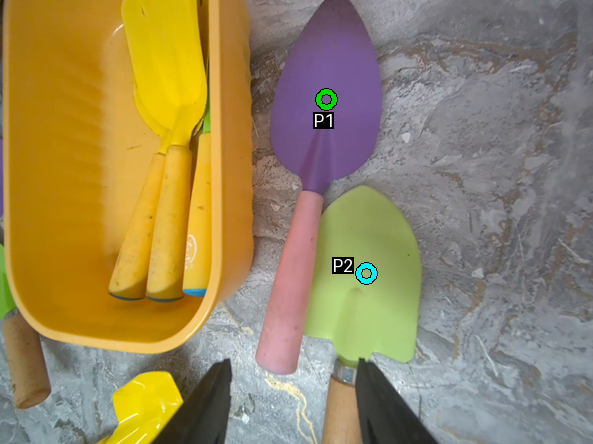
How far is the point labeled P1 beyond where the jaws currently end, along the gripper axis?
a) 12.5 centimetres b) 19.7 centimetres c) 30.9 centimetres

a

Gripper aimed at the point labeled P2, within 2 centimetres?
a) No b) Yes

a

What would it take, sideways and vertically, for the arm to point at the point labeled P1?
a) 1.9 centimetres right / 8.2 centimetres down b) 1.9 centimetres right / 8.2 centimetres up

b

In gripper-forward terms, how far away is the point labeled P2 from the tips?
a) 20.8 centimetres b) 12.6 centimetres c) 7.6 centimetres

c

